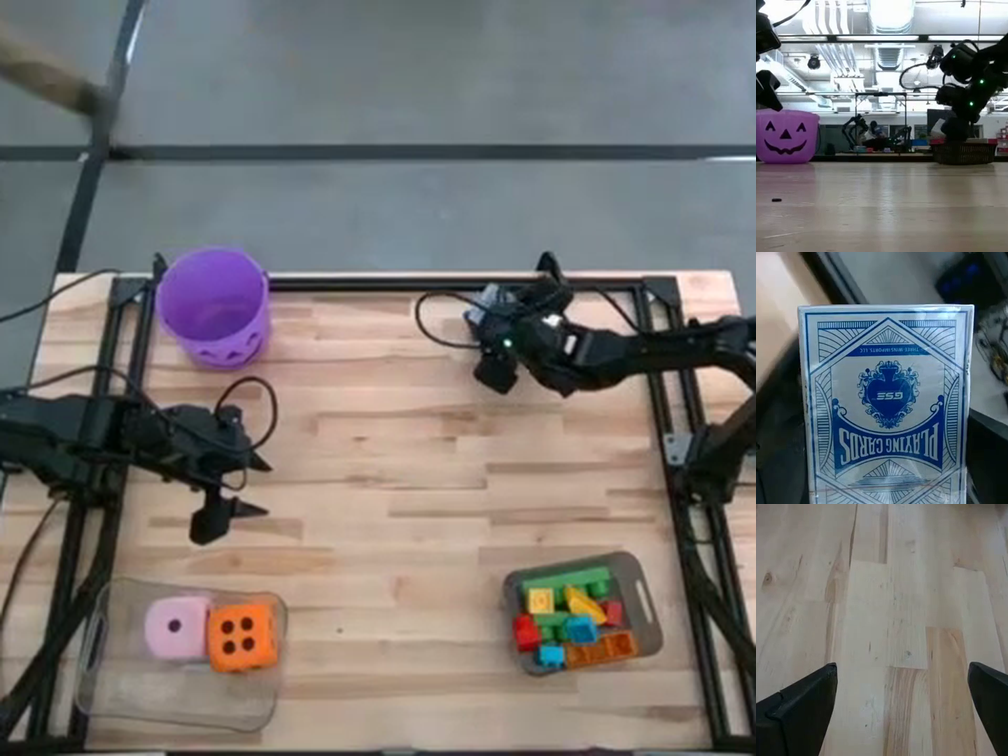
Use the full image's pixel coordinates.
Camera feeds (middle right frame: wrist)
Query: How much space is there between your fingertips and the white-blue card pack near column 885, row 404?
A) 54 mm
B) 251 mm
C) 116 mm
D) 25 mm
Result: D
